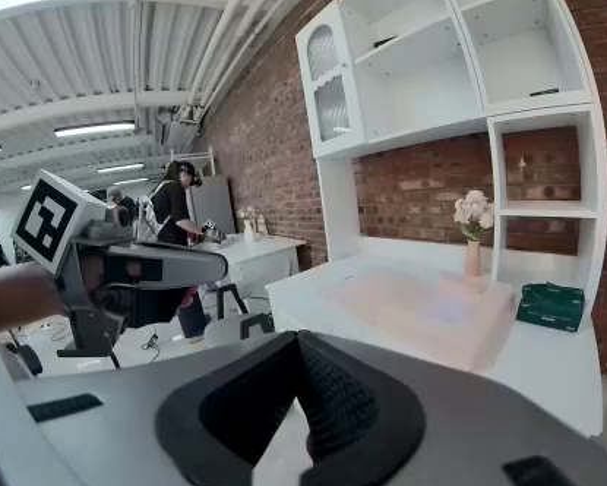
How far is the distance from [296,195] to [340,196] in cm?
68.4

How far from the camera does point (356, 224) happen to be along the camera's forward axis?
45.73 inches

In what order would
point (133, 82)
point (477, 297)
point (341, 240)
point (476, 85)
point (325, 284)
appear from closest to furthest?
point (476, 85)
point (477, 297)
point (325, 284)
point (341, 240)
point (133, 82)

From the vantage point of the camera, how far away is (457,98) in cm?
62.9

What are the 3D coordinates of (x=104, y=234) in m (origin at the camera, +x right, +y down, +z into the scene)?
(-0.176, -0.005, 0.156)

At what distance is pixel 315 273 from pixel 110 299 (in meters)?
0.845

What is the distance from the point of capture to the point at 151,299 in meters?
0.196

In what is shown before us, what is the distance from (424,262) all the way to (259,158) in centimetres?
171.4

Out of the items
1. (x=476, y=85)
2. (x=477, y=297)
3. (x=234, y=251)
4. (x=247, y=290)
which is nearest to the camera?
(x=476, y=85)

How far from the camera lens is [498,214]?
1.569 ft

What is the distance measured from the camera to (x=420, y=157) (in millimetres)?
882

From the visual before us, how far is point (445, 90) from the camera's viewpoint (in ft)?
2.130

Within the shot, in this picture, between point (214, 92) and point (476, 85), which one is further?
point (214, 92)

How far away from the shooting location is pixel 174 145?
374.2 cm

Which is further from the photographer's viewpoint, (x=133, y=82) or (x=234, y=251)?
(x=133, y=82)

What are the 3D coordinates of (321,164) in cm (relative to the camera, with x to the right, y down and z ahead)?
(8.2, -36.2, 98.4)

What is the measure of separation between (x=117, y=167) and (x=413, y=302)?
17.233ft

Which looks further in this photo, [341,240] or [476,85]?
[341,240]

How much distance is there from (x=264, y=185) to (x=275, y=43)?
1.276 meters

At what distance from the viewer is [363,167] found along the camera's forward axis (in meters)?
1.142

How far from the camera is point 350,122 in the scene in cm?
76.3

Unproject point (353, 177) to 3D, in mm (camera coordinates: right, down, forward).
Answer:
(262, -340, 1116)

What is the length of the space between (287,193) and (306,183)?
0.270 m
